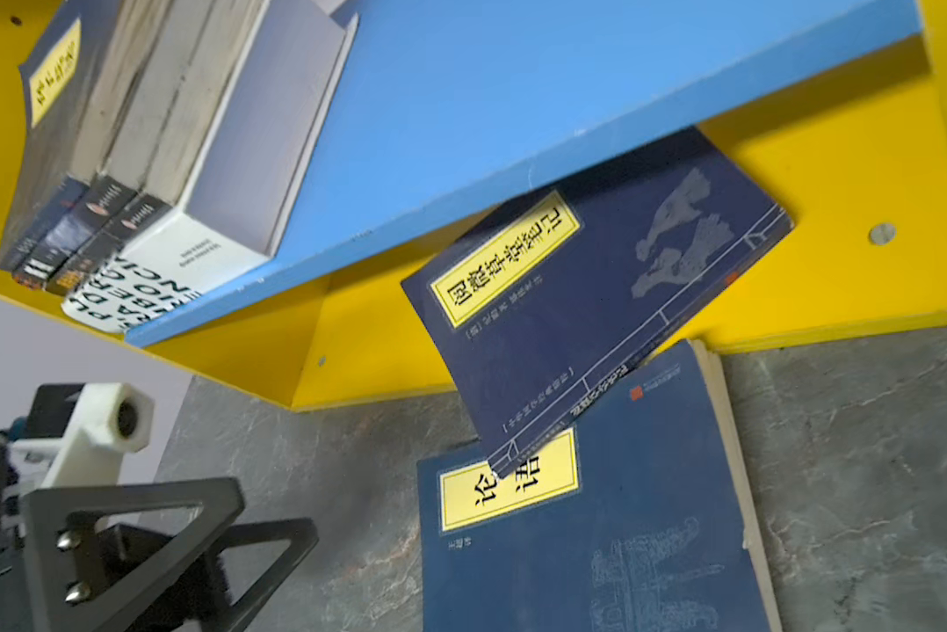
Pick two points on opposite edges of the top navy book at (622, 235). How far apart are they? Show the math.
Physical size: about 18.6 cm
Edges: (453, 379), (720, 153)
Apparent size = sqrt((720 - 453)^2 + (379 - 153)^2) = 350 px
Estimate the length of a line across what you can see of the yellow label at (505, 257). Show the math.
Physical size: about 9.6 cm
Edges: (442, 306), (569, 210)
Apparent size = sqrt((569 - 442)^2 + (306 - 210)^2) = 159 px
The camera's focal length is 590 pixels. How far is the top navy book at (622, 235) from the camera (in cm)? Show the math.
Distance = focal length * physical size / apparent size = 590 * 18.6 / 350 = 31.4 cm
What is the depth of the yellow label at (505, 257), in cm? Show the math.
Distance = focal length * physical size / apparent size = 590 * 9.6 / 159 = 35.6 cm
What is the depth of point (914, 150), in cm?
24.4
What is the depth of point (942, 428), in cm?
21.0
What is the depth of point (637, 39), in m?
0.17
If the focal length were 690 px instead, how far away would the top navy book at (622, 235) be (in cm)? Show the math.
Distance = focal length * physical size / apparent size = 690 * 18.6 / 350 = 36.7 cm
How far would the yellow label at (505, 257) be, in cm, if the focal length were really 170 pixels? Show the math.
Distance = focal length * physical size / apparent size = 170 * 9.6 / 159 = 10.3 cm
